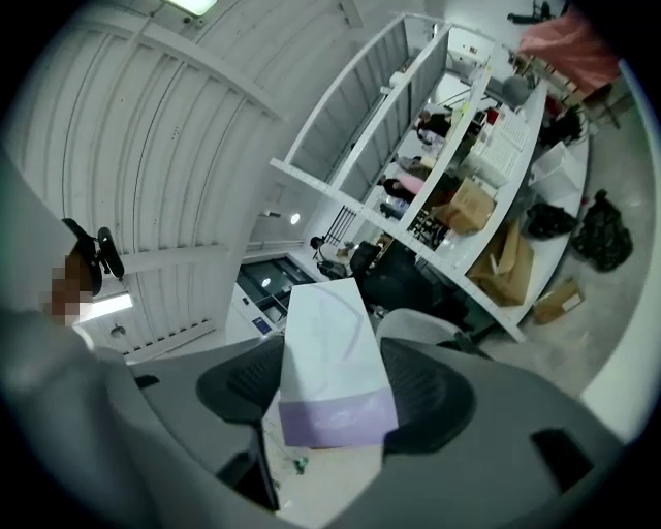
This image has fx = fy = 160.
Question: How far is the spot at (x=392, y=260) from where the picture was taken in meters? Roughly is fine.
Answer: 1.1 m.

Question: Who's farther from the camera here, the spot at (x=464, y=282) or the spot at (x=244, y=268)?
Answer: The spot at (x=244, y=268).

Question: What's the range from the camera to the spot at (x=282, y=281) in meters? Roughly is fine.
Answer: 5.9 m.

